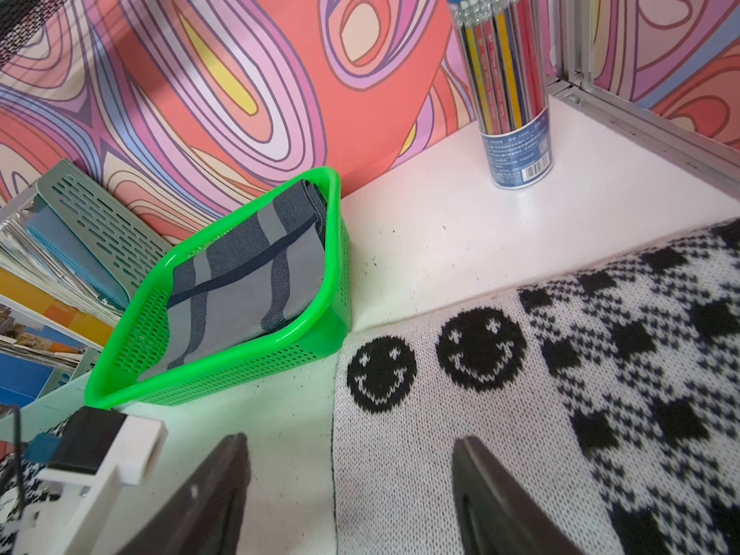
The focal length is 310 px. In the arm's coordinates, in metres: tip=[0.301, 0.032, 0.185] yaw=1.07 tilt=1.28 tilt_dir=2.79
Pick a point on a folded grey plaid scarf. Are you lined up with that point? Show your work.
Folded grey plaid scarf: pixel (240, 288)
Where the gripper would land if lowered vertically: (464, 526)
Offset right in the picture ≈ -0.251 m
Offset up in the picture ≈ 0.267 m
Picture right, in the arm's axes = (cos(yaw), sin(yaw)) = (cos(1.07), sin(1.07)) = (0.480, 0.877)
Picture up, in the arm's axes = (-sin(yaw), cos(yaw)) = (-0.877, 0.480)
Move = offset right · picture right + offset up · picture up = -0.251 · (0.480, 0.877) + 0.267 · (-0.877, 0.480) = (-0.355, -0.092) m
Goal = tip + move = (0.301, 0.032) + (-0.355, -0.092) = (-0.054, -0.060) m
Distance to move = √((-0.355)² + (-0.092)²) = 0.367 m
Lined up (within 0.02 m)? 0.367 ≥ 0.02, so no
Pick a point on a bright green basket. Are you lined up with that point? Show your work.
Bright green basket: pixel (215, 366)
Where the gripper would land if lowered vertically: (464, 526)
Offset right in the picture ≈ -0.195 m
Offset up in the picture ≈ 0.120 m
Picture right, in the arm's axes = (cos(yaw), sin(yaw)) = (cos(1.07), sin(1.07)) = (0.480, 0.877)
Picture up, in the arm's axes = (-sin(yaw), cos(yaw)) = (-0.877, 0.480)
Move = offset right · picture right + offset up · picture up = -0.195 · (0.480, 0.877) + 0.120 · (-0.877, 0.480) = (-0.199, -0.113) m
Goal = tip + move = (0.301, 0.032) + (-0.199, -0.113) = (0.102, -0.081) m
Distance to move = √((-0.199)² + (-0.113)²) = 0.229 m
Lined up (within 0.02 m)? 0.229 ≥ 0.02, so no
